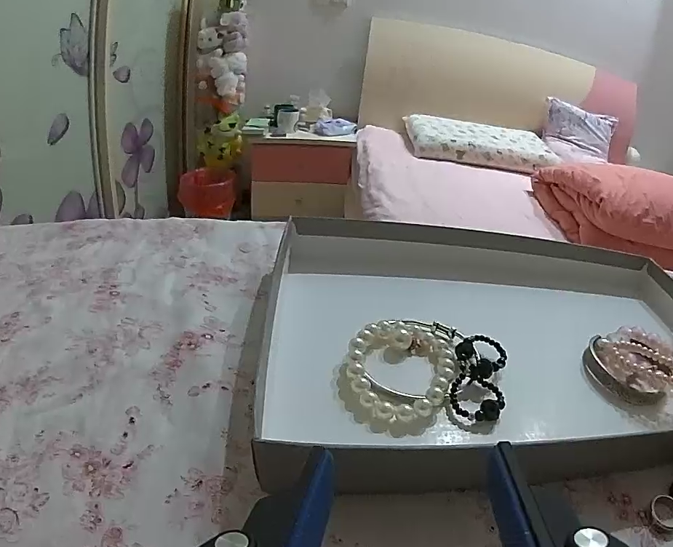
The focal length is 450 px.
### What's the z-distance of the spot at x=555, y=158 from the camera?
That's 1.758 meters.

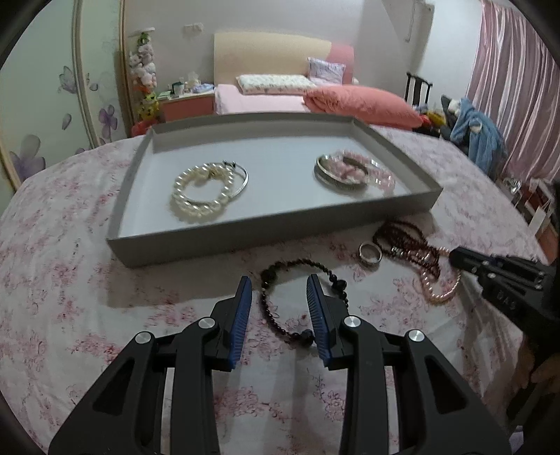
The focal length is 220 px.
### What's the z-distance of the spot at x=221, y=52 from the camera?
That's 1.442 meters.

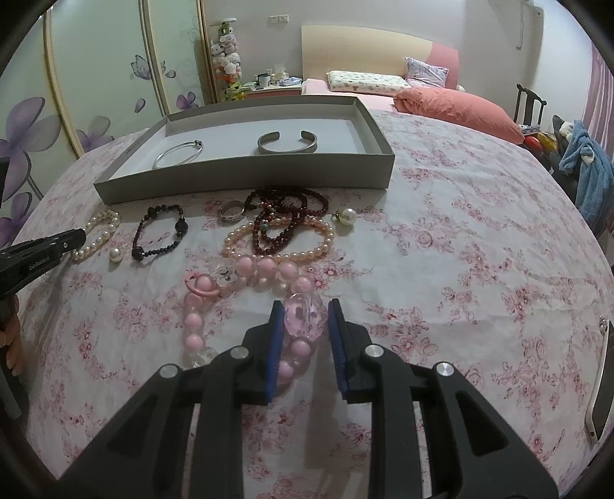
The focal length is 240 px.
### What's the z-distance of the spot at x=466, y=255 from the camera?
That's 0.150 meters.

